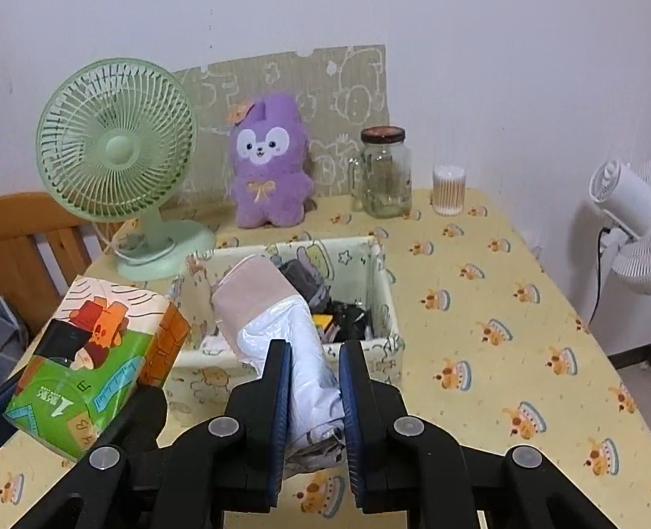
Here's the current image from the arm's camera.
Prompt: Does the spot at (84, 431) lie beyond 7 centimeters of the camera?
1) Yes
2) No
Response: 1

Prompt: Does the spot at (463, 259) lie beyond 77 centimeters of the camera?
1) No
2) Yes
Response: 1

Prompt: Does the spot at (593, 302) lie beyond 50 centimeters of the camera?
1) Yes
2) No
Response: 1

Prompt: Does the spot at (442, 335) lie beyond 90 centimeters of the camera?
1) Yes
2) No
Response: 2

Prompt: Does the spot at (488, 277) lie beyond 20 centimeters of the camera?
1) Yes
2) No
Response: 1

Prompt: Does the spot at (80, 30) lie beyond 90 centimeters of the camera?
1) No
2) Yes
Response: 1

